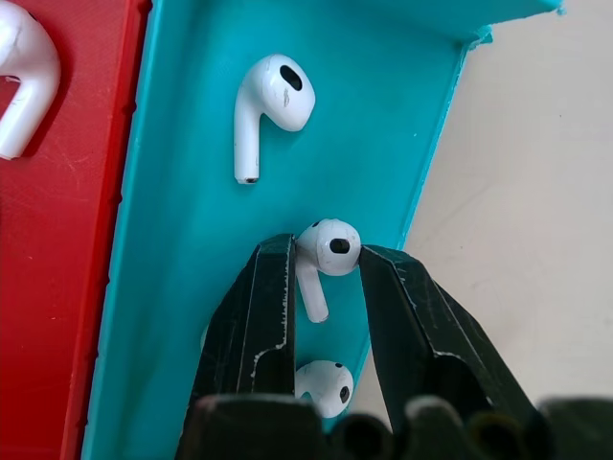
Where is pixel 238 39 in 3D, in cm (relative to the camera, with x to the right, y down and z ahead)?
(-1.5, -4.6, 9.1)

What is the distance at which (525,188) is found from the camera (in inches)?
4.70

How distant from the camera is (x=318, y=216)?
0.11 metres

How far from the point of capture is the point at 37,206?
0.09 metres

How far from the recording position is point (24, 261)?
94 millimetres

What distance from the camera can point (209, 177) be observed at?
9.8cm

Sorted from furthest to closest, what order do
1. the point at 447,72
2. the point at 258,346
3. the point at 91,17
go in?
1. the point at 447,72
2. the point at 91,17
3. the point at 258,346

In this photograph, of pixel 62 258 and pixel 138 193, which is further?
pixel 62 258

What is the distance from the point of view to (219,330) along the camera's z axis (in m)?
0.07

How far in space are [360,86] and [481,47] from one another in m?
0.04

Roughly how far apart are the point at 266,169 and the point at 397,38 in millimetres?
48

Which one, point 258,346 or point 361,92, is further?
point 361,92

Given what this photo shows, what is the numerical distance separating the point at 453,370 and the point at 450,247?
0.216 feet

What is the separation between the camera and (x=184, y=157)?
9.4cm

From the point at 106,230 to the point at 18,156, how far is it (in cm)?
3.7

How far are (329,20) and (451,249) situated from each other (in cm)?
7.6

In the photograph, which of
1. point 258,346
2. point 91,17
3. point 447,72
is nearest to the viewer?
point 258,346

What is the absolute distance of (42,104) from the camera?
8.3 centimetres

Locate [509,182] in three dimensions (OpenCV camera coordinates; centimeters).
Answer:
(6.5, -1.4, 11.8)

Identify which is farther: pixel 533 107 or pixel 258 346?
pixel 533 107

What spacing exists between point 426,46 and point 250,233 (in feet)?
0.23

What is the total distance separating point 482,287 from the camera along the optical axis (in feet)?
0.41

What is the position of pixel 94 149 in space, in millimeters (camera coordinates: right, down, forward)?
(-49, -19, 89)
